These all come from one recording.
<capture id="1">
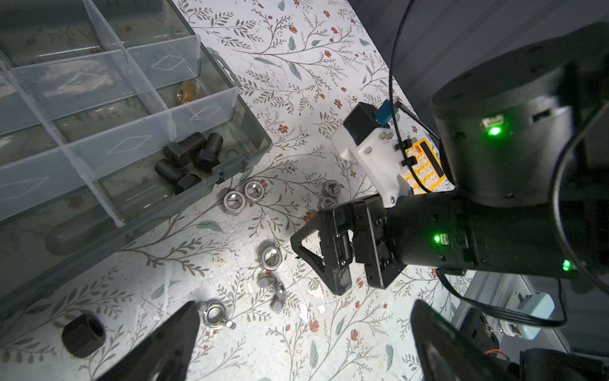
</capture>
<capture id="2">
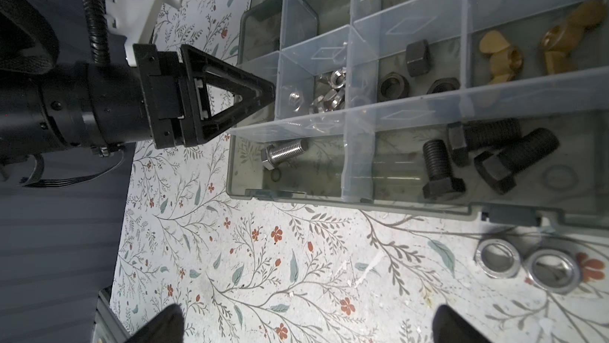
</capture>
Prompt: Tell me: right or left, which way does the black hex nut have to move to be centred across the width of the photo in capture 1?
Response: right

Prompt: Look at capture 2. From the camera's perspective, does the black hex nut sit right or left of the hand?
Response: right

